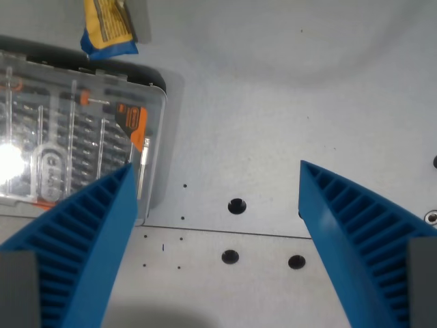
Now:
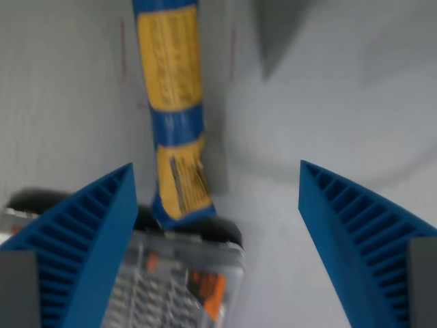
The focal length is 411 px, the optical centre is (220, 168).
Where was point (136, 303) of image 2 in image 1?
[74, 138]
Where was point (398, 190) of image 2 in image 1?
[293, 40]
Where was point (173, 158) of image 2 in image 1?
out of view
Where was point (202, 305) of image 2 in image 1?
[129, 136]
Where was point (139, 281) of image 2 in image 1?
[75, 118]
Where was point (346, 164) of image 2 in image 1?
[248, 14]
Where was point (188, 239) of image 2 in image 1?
[116, 78]
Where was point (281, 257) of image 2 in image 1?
[200, 105]
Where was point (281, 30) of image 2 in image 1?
out of view
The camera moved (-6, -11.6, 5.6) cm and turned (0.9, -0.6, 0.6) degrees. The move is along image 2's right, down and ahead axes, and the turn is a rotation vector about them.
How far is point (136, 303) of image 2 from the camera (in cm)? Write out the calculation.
Same point in image 1: (74, 138)
Lens distortion: small
Without the rotation = (74, 138) rotated by (-0.9, 0.6, -0.6) degrees = (79, 146)
Parallax in y = 146 - 303 = -157 px
Pixels from centre = 146 - 168 = -22 px
Depth = (focal length · move down - pixels from centre · move ahead) / parallax = (411 · (-11.6) - (-22) · 5.6) / (-157) = (-4767.6 - (-123.2)) / (-157) = -4644.4 / (-157) = 29.6 cm
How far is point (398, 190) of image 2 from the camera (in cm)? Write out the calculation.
Same point in image 1: (293, 40)
Lens distortion: small
Without the rotation = (293, 40) rotated by (-0.9, 0.6, -0.6) degrees = (296, 46)
Parallax in y = 46 - 190 = -144 px
Pixels from centre = 46 - 168 = -122 px
Depth = (focal length · move down - pixels from centre · move ahead) / parallax = (411 · (-11.6) - (-122) · 5.6) / (-144) = (-4767.6 - (-683.2)) / (-144) = -4084.4 / (-144) = 28.4 cm
